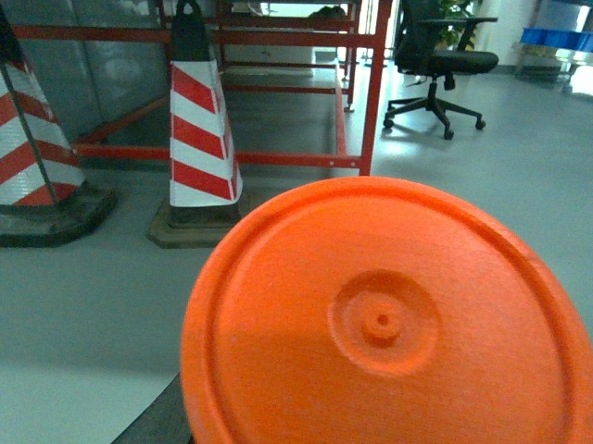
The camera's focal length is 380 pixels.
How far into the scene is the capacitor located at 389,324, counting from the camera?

2.9 inches

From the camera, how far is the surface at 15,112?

40.6 inches

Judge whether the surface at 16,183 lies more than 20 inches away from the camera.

Yes

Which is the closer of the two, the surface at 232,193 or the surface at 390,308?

The surface at 390,308

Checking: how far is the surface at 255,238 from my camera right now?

3.0 inches

